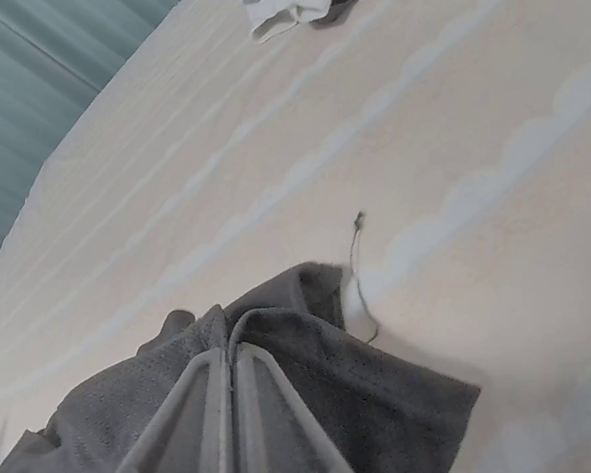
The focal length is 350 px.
[INFO] the spot at pixel (407, 309) compared to the spot at pixel (340, 194), nearer: the spot at pixel (407, 309)
[INFO] distance from camera to the spot at pixel (386, 231): 141 millimeters
[INFO] closer: the spot at pixel (512, 299) or the spot at pixel (302, 259): the spot at pixel (512, 299)
[INFO] the spot at pixel (89, 120) observed depth: 903 millimeters
[INFO] the spot at pixel (147, 112) distance from viewpoint: 456 millimeters
[INFO] range the spot at pixel (340, 194) to the spot at pixel (89, 120): 1042 millimeters
